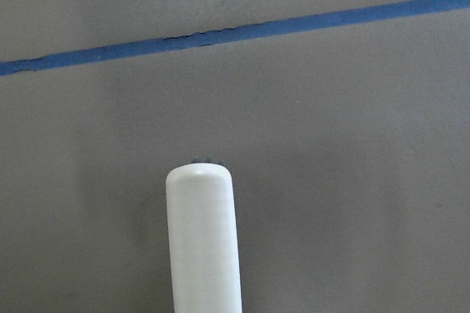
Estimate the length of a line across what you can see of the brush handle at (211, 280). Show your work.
Physical size ≈ 4.0 cm
Edges: (172, 283), (239, 278)
Size in the image = sqrt((239 - 172)^2 + (283 - 278)^2) = 67 px
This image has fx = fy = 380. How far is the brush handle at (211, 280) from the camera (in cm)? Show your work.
Distance from the camera = focal length * physical size / size in the image = 380 * 4.0 / 67 = 22.7 cm
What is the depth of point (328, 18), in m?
0.272
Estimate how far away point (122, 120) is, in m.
0.279
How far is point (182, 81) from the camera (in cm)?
27.7
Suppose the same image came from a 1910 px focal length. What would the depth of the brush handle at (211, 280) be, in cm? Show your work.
Distance from the camera = focal length * physical size / size in the image = 1910 * 4.0 / 67 = 114.0 cm
